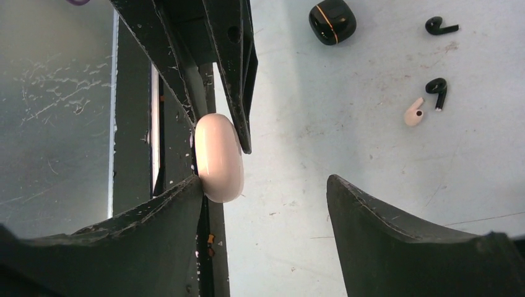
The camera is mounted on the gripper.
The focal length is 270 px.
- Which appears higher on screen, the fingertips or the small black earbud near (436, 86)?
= the small black earbud near (436, 86)
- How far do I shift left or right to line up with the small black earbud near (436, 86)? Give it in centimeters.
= right: 16.9
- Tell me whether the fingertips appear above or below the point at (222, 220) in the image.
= above
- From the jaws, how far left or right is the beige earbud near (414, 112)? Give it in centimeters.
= right: 14.3
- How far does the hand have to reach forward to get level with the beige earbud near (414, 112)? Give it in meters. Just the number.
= 0.105
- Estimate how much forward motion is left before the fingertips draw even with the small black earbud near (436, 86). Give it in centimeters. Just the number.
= 13.0
